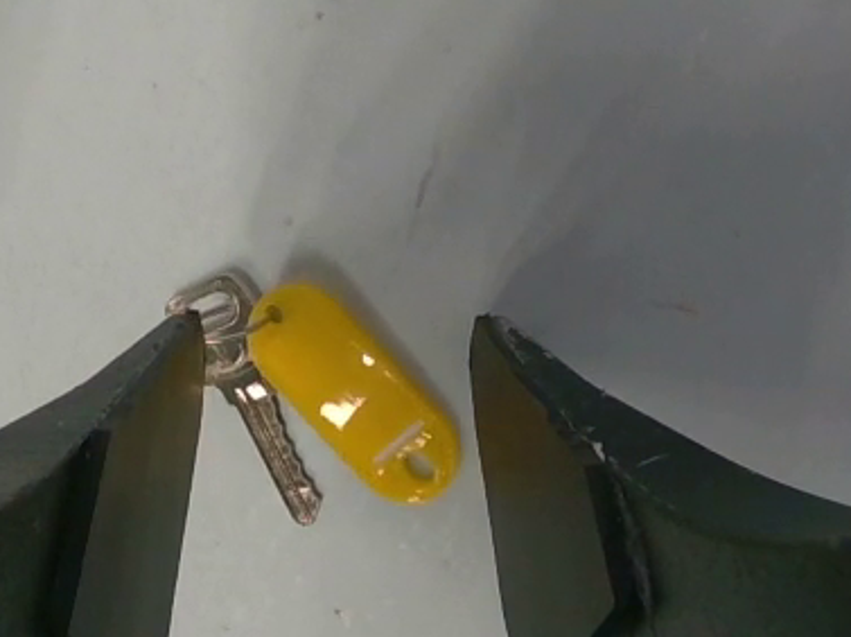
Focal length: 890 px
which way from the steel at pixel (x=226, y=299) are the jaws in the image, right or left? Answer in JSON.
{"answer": "right"}

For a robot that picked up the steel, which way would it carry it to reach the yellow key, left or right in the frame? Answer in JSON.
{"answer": "right"}

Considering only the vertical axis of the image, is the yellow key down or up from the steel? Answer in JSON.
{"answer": "down"}

